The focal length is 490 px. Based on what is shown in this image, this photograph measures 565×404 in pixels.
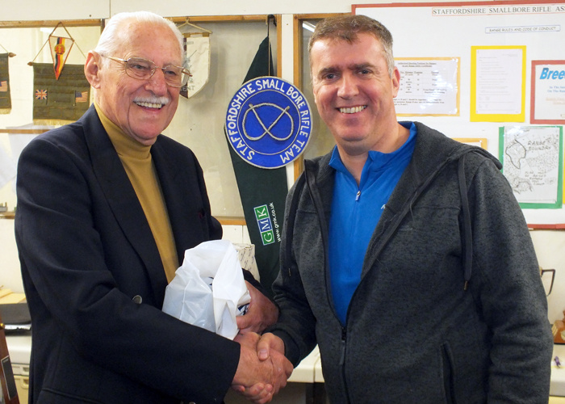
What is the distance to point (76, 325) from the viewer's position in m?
1.05

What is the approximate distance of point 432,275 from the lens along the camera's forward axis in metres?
1.10

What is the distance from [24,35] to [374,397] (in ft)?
8.22

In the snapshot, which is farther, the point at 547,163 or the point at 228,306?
the point at 547,163

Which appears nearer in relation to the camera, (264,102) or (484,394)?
(484,394)

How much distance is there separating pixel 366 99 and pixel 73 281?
2.63ft

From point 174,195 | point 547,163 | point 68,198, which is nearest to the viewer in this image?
point 68,198

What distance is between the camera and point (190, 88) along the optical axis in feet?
8.02

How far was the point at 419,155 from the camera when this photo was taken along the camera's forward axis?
1158 mm

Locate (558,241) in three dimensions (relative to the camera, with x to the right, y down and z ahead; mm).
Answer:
(1286, 182, 2279)

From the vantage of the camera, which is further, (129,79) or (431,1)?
(431,1)

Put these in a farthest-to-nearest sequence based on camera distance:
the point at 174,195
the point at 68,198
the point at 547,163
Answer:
the point at 547,163, the point at 174,195, the point at 68,198

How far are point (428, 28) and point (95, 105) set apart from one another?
1.63 meters

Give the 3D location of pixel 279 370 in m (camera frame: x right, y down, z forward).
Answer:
(-0.01, 0.46, 1.35)

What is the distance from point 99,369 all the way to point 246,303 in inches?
16.0

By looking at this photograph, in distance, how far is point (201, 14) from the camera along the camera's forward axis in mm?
2428

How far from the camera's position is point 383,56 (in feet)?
4.04

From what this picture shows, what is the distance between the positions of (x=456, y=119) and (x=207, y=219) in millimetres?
1375

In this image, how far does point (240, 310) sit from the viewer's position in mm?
1323

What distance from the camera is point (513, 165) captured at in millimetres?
2273

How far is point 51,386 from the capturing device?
107 centimetres

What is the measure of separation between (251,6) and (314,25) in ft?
1.06

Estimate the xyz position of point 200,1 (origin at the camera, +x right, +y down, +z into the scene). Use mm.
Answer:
(-406, -993, 2426)
